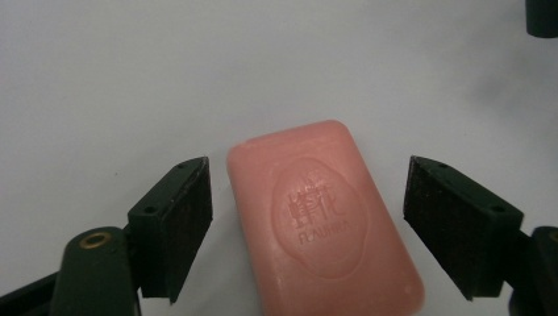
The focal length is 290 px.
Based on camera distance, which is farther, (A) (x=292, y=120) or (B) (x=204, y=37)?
(B) (x=204, y=37)

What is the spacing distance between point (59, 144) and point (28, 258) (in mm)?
55

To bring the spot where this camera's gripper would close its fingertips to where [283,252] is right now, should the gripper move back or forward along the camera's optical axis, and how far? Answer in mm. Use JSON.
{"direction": "back", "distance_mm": 19}

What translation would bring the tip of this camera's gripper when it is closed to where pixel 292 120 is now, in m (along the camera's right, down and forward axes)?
(-0.002, -0.027, 0.037)

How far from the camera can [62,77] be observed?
0.533ft

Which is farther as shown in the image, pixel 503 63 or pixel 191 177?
pixel 503 63

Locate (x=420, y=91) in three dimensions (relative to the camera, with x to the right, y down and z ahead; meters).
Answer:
(0.080, -0.038, 0.161)

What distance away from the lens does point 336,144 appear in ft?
0.37

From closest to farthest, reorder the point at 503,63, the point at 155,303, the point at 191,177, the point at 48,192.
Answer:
the point at 191,177 → the point at 155,303 → the point at 48,192 → the point at 503,63

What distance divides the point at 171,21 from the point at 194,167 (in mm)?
140

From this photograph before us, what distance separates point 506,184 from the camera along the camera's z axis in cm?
13.6

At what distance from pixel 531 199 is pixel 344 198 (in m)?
0.10

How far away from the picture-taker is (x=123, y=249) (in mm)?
61

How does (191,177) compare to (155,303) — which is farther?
(155,303)

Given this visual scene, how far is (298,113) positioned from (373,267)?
0.286 ft

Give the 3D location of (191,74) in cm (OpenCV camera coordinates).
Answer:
(-5.1, -4.8, 16.4)

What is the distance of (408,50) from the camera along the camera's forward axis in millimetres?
176

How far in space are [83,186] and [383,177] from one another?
142mm

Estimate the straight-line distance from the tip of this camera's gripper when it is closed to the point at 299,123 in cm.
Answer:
4.5

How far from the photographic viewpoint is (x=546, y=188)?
13.5cm

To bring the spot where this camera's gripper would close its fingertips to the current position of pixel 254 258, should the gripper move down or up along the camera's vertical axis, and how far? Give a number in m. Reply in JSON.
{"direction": "down", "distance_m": 0.027}

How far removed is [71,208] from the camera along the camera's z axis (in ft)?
0.42

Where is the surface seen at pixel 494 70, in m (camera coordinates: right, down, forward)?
(0.128, -0.052, 0.169)

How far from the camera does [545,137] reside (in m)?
0.15

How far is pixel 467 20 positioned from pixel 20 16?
0.29m

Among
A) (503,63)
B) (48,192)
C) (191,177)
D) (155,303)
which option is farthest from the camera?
(503,63)

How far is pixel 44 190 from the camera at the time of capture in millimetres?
132
